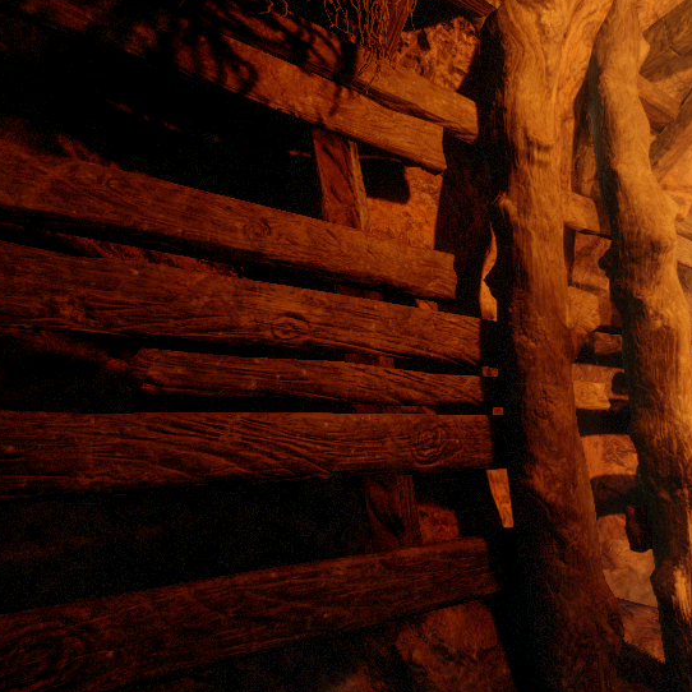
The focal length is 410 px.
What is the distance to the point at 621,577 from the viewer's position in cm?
352

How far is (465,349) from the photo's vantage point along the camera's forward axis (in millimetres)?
1987

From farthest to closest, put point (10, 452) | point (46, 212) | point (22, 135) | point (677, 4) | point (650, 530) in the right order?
point (677, 4), point (650, 530), point (22, 135), point (46, 212), point (10, 452)

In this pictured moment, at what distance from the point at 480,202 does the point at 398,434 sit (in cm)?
162

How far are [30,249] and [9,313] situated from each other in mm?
201

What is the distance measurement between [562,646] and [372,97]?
2.57 metres

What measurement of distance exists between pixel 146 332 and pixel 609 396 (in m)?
3.68

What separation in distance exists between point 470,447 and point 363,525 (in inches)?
23.7

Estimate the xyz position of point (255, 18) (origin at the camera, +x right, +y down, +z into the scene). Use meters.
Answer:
(-0.38, -1.40, 1.72)

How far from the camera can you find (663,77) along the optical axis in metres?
3.09

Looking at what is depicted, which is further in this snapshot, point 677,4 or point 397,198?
point 677,4

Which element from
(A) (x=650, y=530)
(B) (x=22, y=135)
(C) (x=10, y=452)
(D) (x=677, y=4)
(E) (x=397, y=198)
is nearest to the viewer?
(C) (x=10, y=452)

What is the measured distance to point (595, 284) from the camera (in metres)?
3.39

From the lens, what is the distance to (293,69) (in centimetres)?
176

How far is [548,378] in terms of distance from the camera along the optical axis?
73.8 inches

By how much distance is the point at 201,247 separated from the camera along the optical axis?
4.80 ft

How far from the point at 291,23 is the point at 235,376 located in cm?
159

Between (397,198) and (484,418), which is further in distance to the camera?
(397,198)

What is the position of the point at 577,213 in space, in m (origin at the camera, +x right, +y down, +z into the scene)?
(1.56, -0.89, 2.70)

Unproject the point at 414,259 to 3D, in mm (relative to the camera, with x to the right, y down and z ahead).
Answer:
(323, -406, 1907)

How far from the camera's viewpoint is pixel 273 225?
160 centimetres

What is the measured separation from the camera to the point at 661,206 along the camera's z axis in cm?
255

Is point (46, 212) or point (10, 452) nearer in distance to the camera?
point (10, 452)
